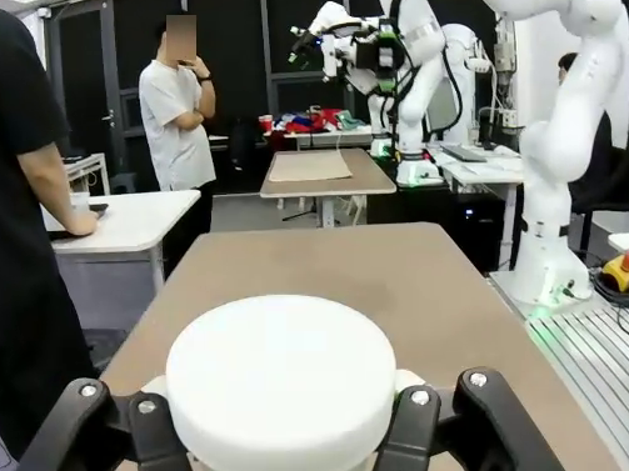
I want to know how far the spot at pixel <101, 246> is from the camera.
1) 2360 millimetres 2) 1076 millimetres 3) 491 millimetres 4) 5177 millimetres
2) 1076 millimetres
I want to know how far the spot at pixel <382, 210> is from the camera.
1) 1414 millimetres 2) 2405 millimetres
2) 2405 millimetres
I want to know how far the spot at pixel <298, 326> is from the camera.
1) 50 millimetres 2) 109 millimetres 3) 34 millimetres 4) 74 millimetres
2) 109 millimetres
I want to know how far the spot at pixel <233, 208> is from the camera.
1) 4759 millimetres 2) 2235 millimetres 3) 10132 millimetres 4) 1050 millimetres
1) 4759 millimetres
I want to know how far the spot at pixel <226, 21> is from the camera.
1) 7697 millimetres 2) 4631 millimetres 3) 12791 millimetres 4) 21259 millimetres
2) 4631 millimetres
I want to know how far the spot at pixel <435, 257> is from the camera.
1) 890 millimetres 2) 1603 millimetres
1) 890 millimetres
